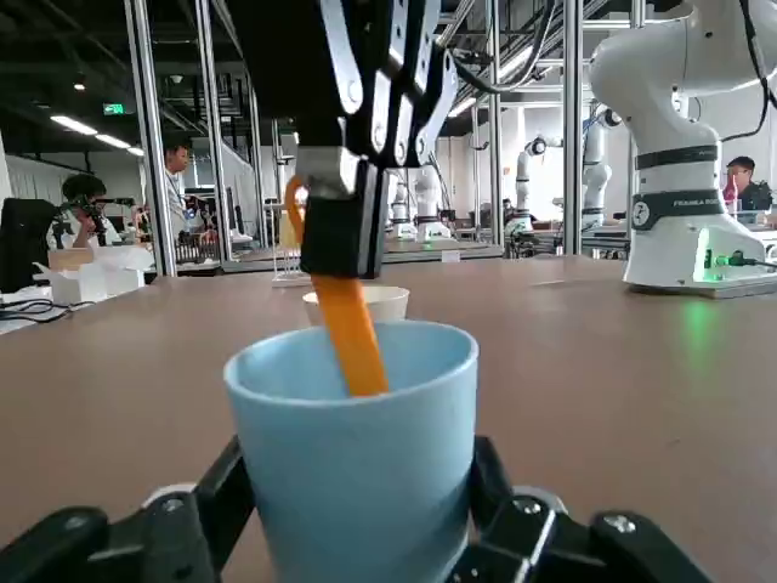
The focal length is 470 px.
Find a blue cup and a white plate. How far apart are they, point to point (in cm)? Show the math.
Blue cup: pixel (359, 457), depth ≈ 10.0 cm
White plate: pixel (381, 303), depth ≈ 48.6 cm
Gap across the image ≈ 2.9 cm
Depth gap = 48.6 - 10.0 = 38.6 cm
Straight-line distance = √(gap across the image² + depth gap²) = √(2.9² + 38.6²) = 38.7 cm
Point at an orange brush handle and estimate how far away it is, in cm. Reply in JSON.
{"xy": [350, 329], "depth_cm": 14.6}
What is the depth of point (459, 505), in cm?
12.1
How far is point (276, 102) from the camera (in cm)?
12.8
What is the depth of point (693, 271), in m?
0.664
